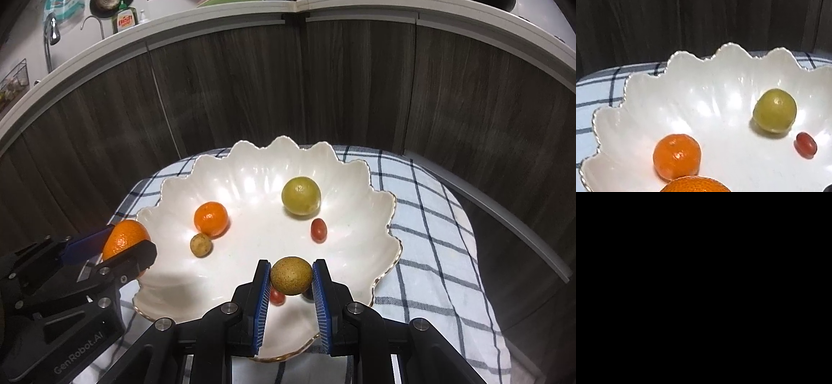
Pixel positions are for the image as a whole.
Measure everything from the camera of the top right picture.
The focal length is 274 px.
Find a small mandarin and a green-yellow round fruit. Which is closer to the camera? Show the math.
Small mandarin: at (676, 155), depth ≈ 23.7 cm
Green-yellow round fruit: at (774, 111), depth ≈ 26.8 cm
Compare the depths: 23.7 < 26.8
Closer to the camera: small mandarin
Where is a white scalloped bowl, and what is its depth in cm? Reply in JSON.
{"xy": [634, 96], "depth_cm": 27.0}
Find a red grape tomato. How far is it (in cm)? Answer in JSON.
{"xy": [806, 144], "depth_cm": 26.4}
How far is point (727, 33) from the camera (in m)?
0.678
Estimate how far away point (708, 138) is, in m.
0.295
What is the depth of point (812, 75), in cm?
29.0
